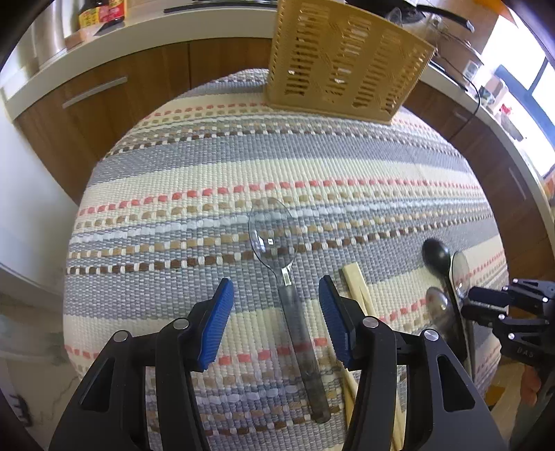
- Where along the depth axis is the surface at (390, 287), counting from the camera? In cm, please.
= 15.2
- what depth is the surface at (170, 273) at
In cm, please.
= 13.3
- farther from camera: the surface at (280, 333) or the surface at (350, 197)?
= surface at (350, 197)
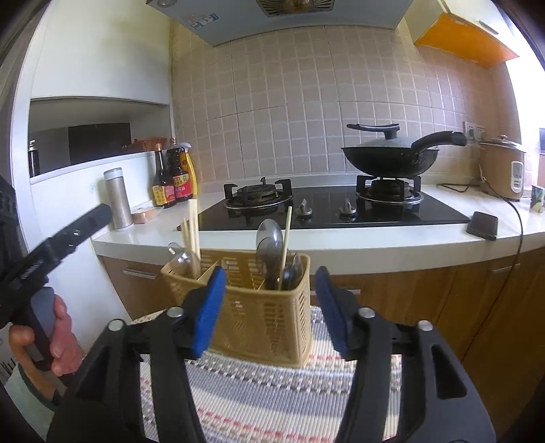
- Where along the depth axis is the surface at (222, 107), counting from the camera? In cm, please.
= 84.8
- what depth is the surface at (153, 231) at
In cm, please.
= 51.0
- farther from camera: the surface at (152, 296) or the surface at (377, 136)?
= surface at (377, 136)
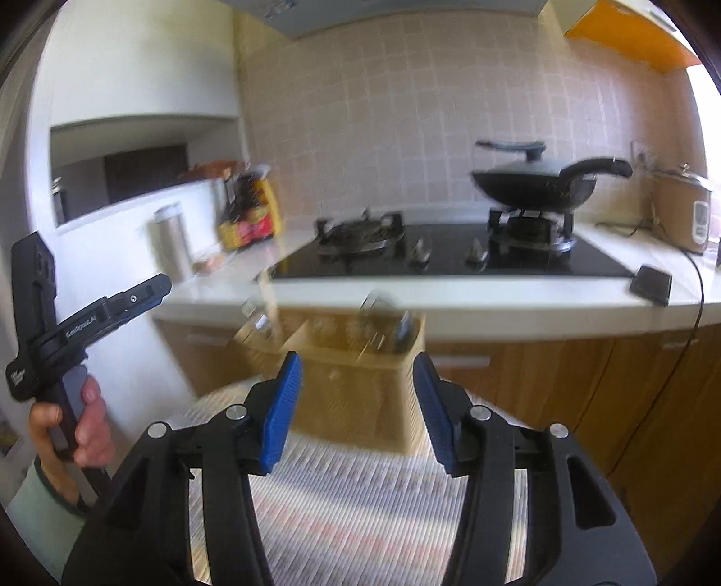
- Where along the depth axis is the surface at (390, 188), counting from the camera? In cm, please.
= 85.9
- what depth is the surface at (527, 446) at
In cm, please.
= 6.4
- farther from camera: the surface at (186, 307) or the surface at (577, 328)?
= surface at (186, 307)
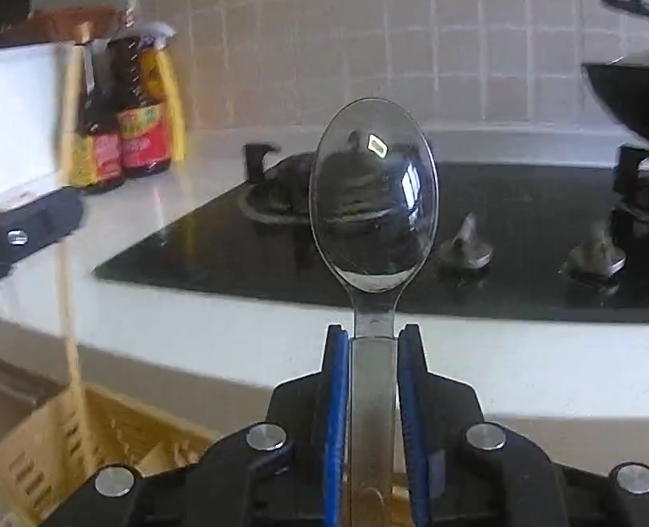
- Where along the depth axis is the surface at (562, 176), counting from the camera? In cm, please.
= 56.1
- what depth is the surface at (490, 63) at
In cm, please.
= 67.6
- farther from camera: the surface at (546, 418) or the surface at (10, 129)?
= surface at (10, 129)
